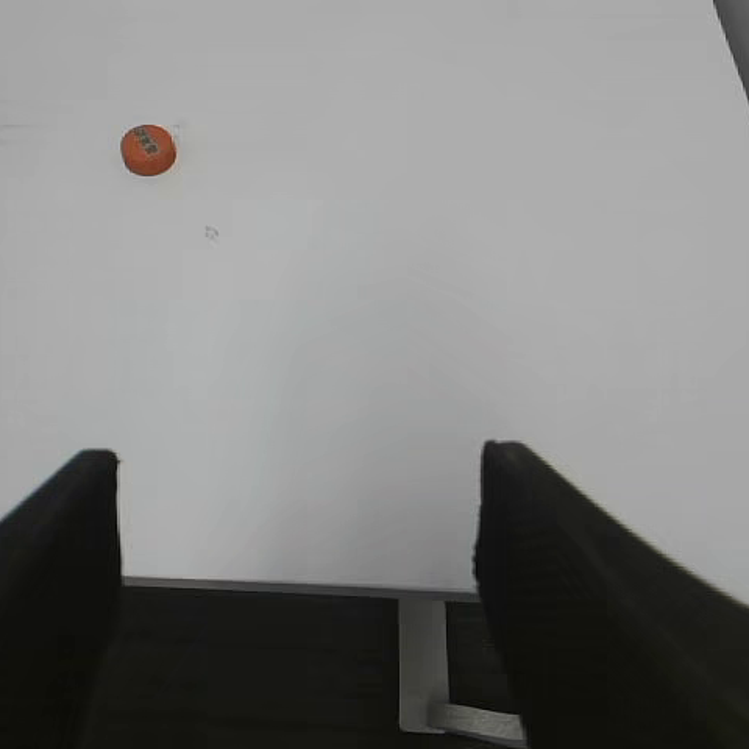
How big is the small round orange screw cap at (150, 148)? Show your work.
True size ≈ 2.9 cm
Edges: (123, 158), (172, 142)
Size in pixels = √((172 − 123)² + (158 − 142)²) = 52 px
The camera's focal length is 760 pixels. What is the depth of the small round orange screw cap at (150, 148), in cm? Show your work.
Distance from the camera = focal length × true size / size in pixels = 760 × 2.9 / 52 = 42.4 cm
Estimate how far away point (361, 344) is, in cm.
38.3
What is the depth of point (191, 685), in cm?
99.4
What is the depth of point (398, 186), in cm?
43.4
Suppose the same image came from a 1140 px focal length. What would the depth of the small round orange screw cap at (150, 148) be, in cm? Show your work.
Distance from the camera = focal length × true size / size in pixels = 1140 × 2.9 / 52 = 63.6 cm
